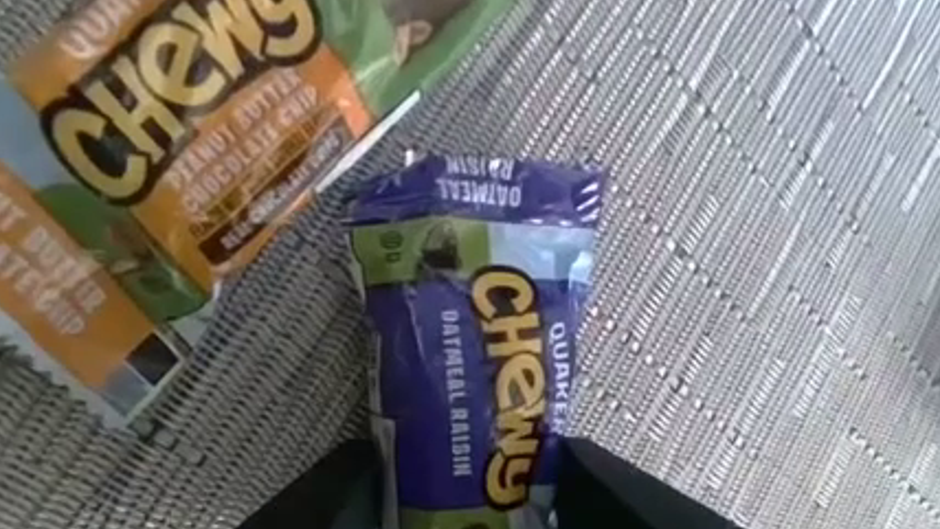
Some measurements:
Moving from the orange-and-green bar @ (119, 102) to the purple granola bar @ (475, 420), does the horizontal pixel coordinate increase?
yes

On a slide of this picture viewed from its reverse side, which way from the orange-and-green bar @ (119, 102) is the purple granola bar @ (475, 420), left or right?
left

